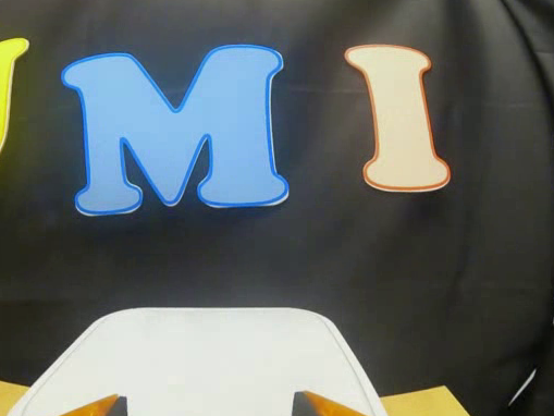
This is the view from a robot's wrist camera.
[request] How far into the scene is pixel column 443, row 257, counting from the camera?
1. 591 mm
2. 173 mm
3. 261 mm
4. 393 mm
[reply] 1.
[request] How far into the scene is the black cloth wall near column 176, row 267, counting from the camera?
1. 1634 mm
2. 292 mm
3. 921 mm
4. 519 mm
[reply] 4.
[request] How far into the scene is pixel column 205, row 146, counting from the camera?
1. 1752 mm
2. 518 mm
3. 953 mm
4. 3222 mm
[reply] 2.
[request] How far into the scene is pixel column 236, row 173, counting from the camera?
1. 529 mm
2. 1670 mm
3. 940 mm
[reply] 1.
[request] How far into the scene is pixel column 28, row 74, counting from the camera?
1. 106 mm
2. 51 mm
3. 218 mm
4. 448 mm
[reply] 4.
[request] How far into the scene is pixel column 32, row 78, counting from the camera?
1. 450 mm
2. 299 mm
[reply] 1.
